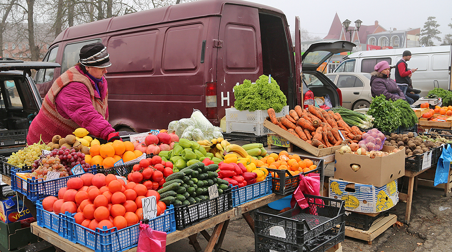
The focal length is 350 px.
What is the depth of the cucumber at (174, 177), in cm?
255.5
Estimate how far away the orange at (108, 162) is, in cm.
290.8
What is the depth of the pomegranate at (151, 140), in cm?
343.6
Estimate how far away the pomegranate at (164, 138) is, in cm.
352.7
